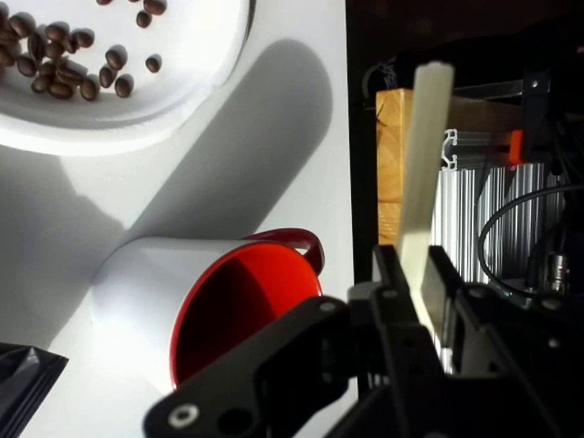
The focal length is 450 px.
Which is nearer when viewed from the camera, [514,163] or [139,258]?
[139,258]

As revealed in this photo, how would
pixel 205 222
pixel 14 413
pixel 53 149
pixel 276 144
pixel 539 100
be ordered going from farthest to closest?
pixel 539 100 → pixel 276 144 → pixel 205 222 → pixel 53 149 → pixel 14 413

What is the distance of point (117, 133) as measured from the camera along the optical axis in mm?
247

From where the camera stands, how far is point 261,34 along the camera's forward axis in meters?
0.335

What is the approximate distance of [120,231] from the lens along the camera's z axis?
0.273m

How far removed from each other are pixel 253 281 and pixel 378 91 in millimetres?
252

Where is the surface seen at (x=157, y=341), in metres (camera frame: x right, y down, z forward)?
(-0.055, 0.051, 0.189)

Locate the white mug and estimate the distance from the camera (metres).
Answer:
[157, 282], 0.214 metres

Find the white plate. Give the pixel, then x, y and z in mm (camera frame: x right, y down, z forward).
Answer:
(78, 137), at (-106, -41, 234)

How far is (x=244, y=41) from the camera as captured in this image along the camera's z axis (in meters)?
0.322

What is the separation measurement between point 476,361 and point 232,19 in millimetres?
264

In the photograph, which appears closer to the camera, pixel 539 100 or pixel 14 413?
pixel 14 413

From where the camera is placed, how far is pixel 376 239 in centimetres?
43.9

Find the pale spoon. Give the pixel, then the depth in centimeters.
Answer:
[427,134], 14.1 centimeters

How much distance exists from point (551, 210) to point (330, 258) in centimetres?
30.9

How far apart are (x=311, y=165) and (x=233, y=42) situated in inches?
4.72

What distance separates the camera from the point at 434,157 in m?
0.144

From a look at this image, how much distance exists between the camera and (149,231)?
285 millimetres

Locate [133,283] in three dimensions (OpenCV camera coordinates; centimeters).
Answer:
(-7.8, 3.2, 23.0)

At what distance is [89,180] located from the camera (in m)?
0.260
